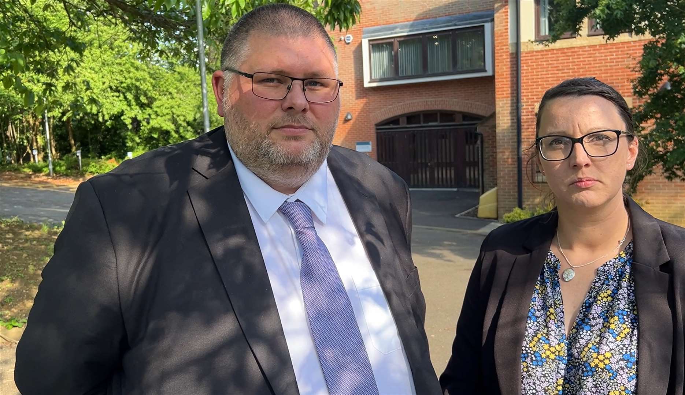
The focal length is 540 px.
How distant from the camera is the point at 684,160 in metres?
7.57

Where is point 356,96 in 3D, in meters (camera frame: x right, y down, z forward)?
(0.51, -3.76, 20.08)

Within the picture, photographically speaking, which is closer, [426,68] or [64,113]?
[426,68]

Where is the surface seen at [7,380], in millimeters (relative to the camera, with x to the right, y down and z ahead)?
(-2667, 1457, 4324)

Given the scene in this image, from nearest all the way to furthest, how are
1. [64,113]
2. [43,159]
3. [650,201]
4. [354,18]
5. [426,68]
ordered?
[354,18], [650,201], [426,68], [64,113], [43,159]

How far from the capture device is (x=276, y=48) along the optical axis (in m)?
1.84

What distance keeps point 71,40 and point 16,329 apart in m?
3.31

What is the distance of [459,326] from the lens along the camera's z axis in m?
2.24

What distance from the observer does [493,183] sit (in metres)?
16.5

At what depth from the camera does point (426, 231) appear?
484 inches

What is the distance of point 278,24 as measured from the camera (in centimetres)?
185

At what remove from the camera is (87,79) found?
22.8m

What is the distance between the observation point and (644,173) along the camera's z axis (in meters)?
6.46

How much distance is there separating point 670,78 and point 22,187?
72.3ft

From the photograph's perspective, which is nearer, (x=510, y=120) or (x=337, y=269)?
(x=337, y=269)

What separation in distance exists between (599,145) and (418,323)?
0.93 m

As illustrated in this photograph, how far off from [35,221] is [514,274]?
13.0 meters

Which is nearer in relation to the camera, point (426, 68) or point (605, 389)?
point (605, 389)

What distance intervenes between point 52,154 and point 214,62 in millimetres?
24508

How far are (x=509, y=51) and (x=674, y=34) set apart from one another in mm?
6493

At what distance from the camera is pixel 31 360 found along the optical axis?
159 cm

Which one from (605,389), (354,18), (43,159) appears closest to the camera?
(605,389)

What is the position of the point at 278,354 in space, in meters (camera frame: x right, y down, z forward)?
(-0.19, 0.47, 1.64)
